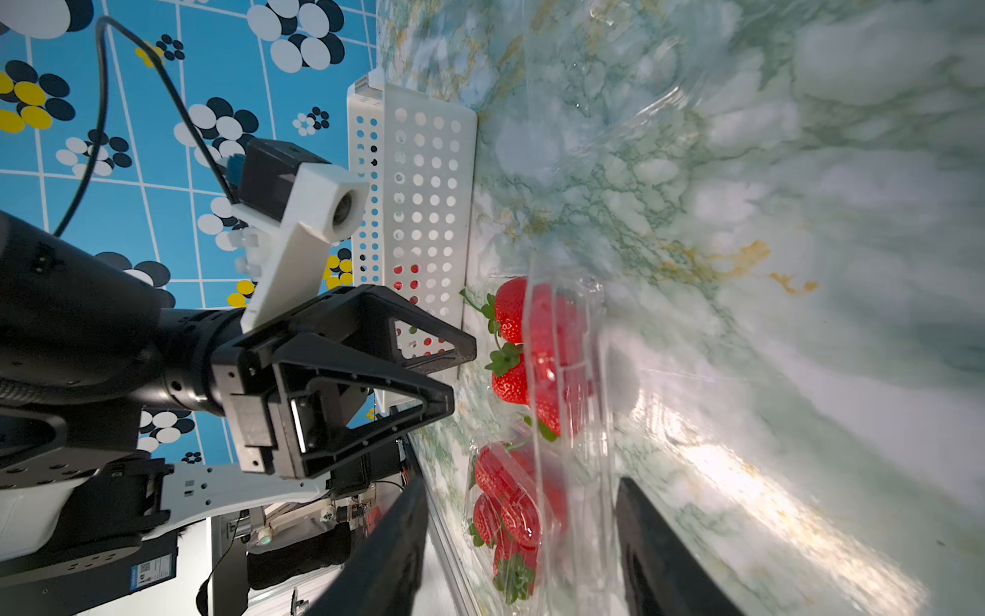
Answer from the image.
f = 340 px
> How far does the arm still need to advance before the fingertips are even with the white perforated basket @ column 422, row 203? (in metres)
The forward distance from the fingertips along the tool axis to the white perforated basket @ column 422, row 203 is 0.229 m.
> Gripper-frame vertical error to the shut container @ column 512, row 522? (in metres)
The gripper's vertical error to the shut container @ column 512, row 522, expressed in its own frame, is 0.133 m down.
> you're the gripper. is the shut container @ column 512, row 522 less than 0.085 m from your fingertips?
no
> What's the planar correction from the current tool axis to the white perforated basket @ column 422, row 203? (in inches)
To line the gripper up with the white perforated basket @ column 422, row 203 in its own frame, it should move 3.0 in left and 1.1 in up.
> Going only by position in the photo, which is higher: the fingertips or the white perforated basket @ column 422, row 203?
In the photo, the white perforated basket @ column 422, row 203 appears higher than the fingertips.
